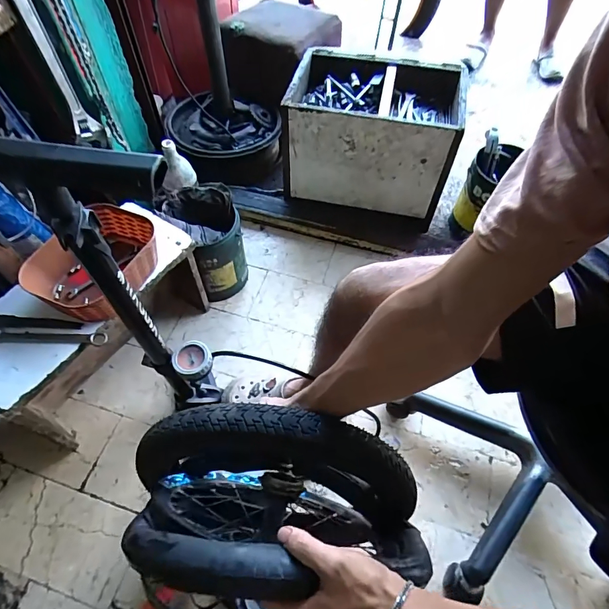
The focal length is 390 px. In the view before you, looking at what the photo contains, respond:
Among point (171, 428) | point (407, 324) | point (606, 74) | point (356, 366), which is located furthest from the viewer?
point (171, 428)

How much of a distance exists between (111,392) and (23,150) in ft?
2.18

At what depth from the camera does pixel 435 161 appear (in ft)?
3.03

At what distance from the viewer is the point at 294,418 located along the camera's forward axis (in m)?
0.44

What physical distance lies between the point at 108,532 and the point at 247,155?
996 millimetres

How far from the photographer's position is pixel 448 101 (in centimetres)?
106.0

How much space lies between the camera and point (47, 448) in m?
0.77

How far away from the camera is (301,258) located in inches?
42.03

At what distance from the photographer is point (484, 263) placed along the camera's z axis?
0.27 metres

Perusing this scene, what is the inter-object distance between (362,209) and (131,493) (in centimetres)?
86.2

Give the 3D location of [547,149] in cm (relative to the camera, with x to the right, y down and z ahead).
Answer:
(14.6, -9.2, 23.9)

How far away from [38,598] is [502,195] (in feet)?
2.94

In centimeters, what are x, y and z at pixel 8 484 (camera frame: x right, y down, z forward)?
(-56.7, 34.6, 74.4)

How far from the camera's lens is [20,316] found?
665 millimetres

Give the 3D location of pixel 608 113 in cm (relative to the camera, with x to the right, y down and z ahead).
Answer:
(15.4, -9.6, 20.2)

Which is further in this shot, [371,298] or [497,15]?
[497,15]

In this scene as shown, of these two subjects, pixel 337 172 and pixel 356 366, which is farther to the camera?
pixel 337 172

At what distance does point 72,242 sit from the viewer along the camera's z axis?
14.78 inches

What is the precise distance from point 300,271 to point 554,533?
768 mm

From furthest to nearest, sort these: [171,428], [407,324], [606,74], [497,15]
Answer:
[497,15], [171,428], [407,324], [606,74]

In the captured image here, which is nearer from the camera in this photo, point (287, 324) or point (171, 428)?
point (171, 428)

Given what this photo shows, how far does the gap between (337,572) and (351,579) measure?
1.2cm

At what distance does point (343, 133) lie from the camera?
0.92 meters
